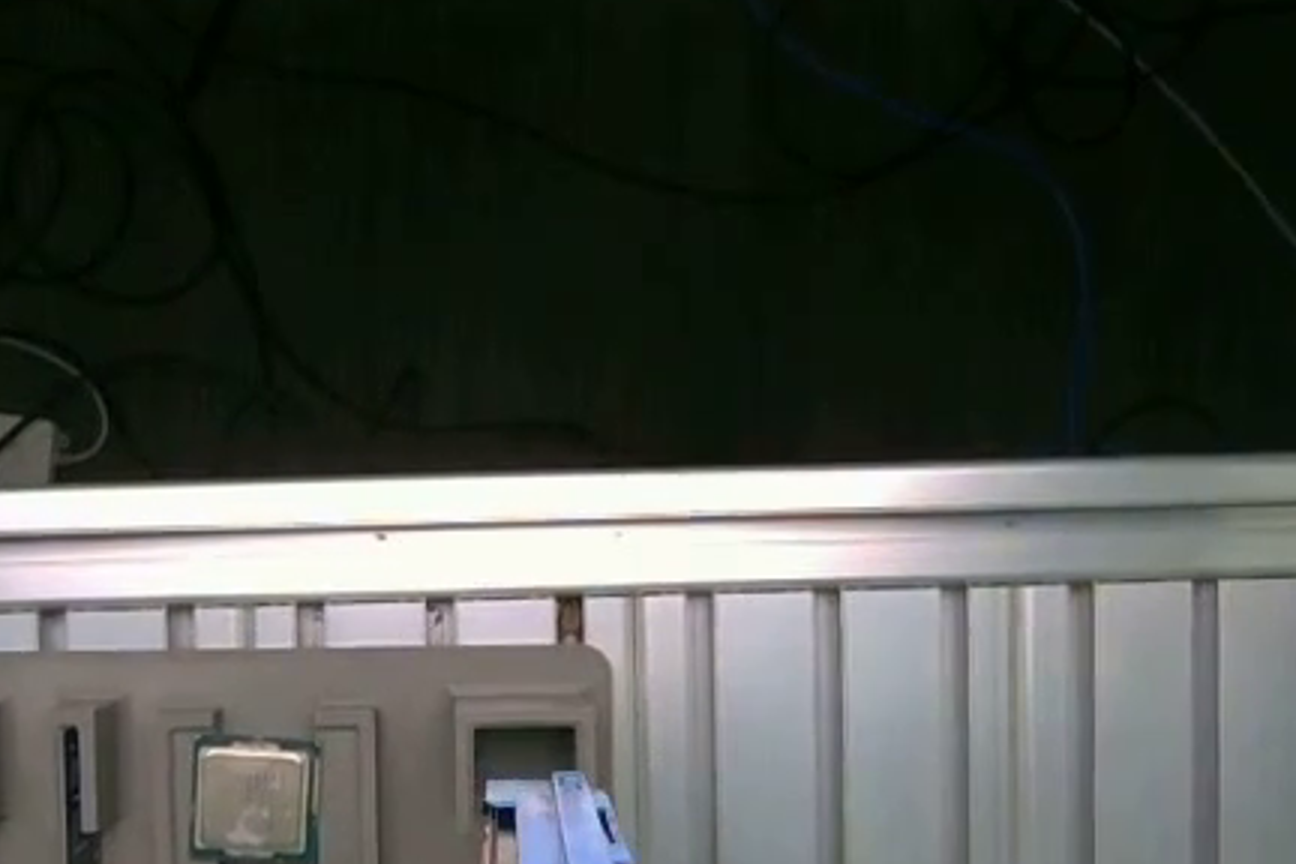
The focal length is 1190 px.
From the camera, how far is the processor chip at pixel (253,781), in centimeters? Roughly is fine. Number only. 35
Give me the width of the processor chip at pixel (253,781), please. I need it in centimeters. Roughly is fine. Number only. 3
